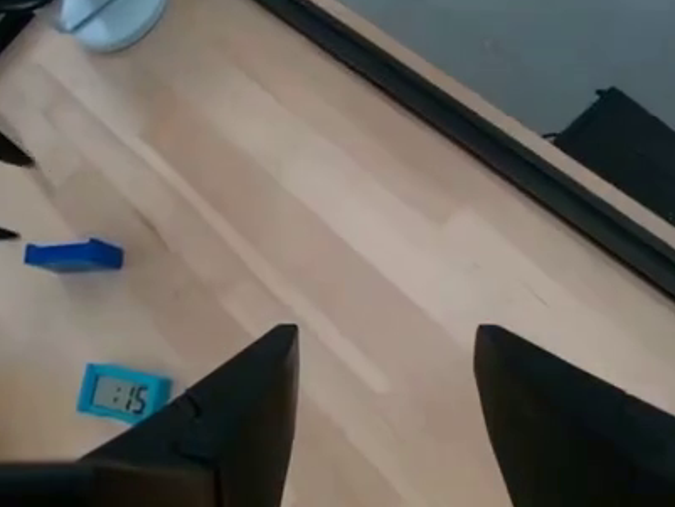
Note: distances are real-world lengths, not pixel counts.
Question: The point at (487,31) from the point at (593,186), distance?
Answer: Approx. 1.13 metres.

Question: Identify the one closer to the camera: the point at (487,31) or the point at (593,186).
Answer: The point at (593,186).

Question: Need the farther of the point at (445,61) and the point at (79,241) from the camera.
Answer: The point at (445,61).

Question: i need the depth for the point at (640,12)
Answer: Approx. 1.24 metres.

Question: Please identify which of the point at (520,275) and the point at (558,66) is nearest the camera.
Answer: The point at (520,275).

